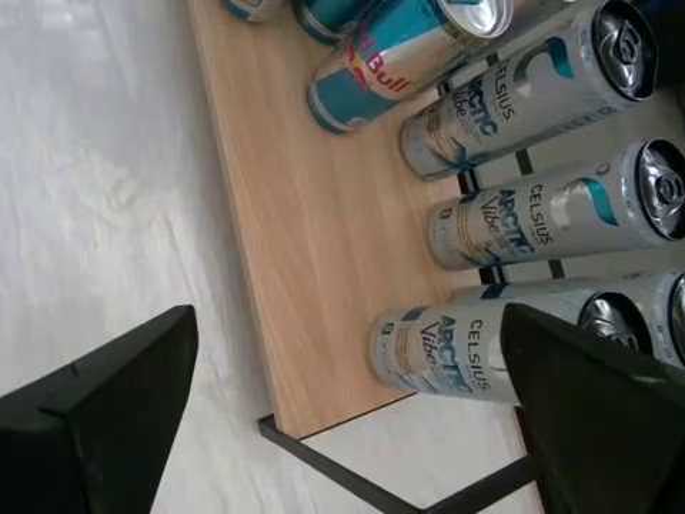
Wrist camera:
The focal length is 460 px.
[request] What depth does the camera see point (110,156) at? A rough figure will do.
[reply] about 0.30 m
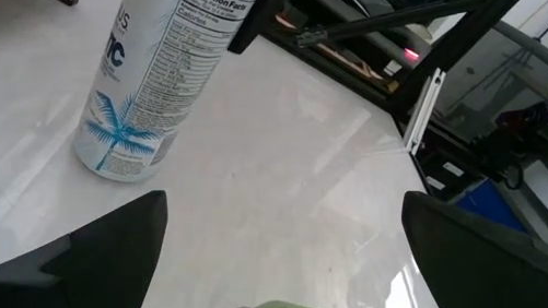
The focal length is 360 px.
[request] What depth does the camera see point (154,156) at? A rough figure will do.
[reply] about 0.21 m
